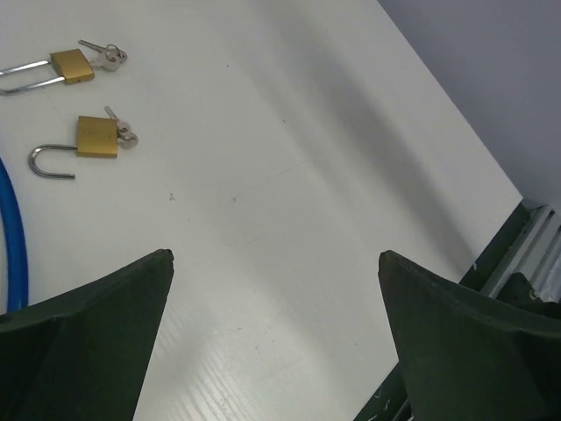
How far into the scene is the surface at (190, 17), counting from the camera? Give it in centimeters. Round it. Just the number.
41
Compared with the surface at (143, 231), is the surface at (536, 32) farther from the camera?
yes
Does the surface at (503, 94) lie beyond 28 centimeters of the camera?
yes
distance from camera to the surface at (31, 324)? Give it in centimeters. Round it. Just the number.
7
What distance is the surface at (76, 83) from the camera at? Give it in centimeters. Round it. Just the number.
32
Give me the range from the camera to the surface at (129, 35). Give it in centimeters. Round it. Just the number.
36
